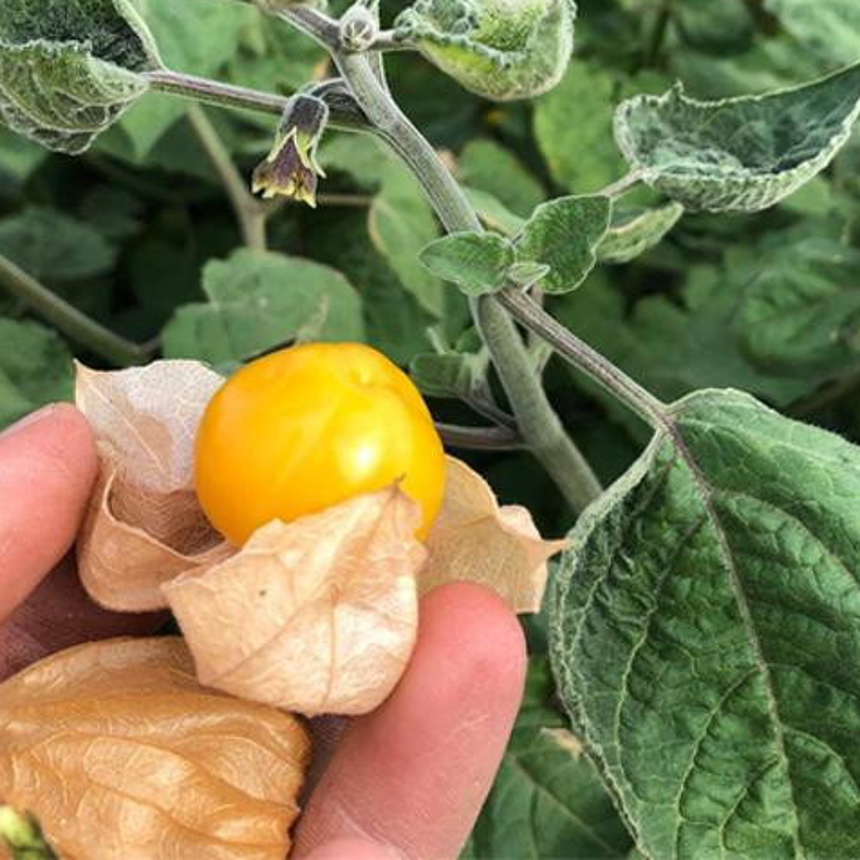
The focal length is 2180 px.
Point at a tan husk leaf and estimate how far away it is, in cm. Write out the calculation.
Location: (309, 607)
Edges: (196, 665), (423, 551)
Apparent size = √((423 − 196)² + (665 − 551)²) = 254 px
Physical size ≈ 2.1 cm
Depth = focal length × physical size ÷ apparent size = 2180 × 2.1 ÷ 254 = 18.0 cm
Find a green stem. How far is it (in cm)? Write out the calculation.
Location: (486, 309)
Edges: (360, 56), (584, 504)
Apparent size = √((584 − 360)² + (504 − 56)²) = 501 px
Physical size ≈ 4.6 cm
Depth = focal length × physical size ÷ apparent size = 2180 × 4.6 ÷ 501 = 20.0 cm
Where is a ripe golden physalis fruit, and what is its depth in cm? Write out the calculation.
Location: (313, 438)
Edges: (196, 458), (430, 420)
Apparent size = √((430 − 196)² + (458 − 420)²) = 237 px
Physical size ≈ 2.0 cm
Depth = focal length × physical size ÷ apparent size = 2180 × 2.0 ÷ 237 = 18.4 cm
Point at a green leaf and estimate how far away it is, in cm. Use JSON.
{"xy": [741, 138], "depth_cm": 21.1}
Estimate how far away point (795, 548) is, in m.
0.195
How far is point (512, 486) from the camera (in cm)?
26.7
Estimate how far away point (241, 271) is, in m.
0.263
